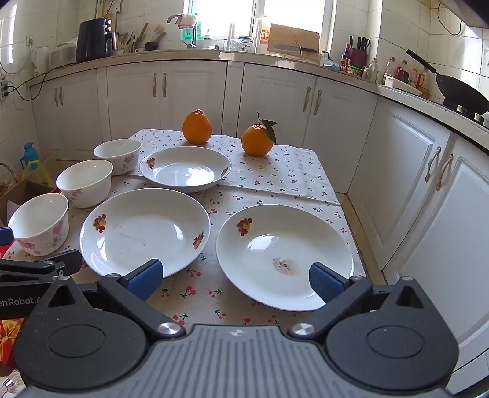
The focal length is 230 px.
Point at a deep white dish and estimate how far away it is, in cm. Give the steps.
Pixel: (184, 169)
Edge pixels: (140, 169), (230, 169)
Span in the image = 230 - 140 = 90 px
Physical span ≈ 17.6 cm
Depth = focal length · physical span / span in the image = 230 · 17.6 / 90 = 45.0 cm
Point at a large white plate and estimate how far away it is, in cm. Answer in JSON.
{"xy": [140, 226], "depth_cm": 31.6}
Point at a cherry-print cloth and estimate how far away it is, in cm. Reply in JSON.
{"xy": [199, 293], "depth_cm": 24.6}
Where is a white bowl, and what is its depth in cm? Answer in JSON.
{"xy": [89, 174], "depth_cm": 36.6}
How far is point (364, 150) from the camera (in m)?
1.165
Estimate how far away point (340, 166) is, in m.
1.266
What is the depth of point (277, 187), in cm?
46.0
